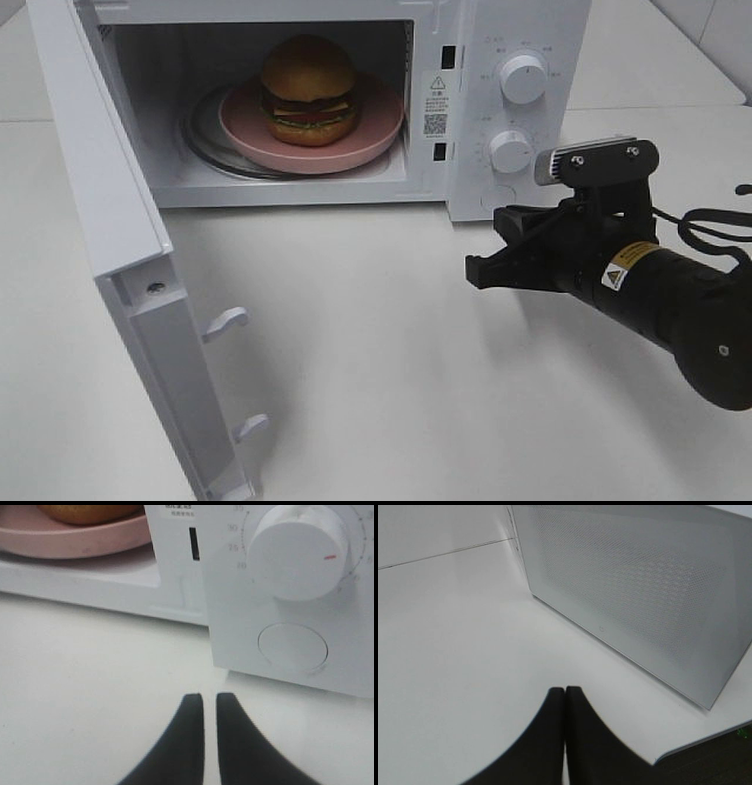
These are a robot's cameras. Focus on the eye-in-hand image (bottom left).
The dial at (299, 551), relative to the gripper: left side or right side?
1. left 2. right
2. right
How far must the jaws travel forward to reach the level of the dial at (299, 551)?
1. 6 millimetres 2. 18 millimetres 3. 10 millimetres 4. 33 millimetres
4. 33 millimetres
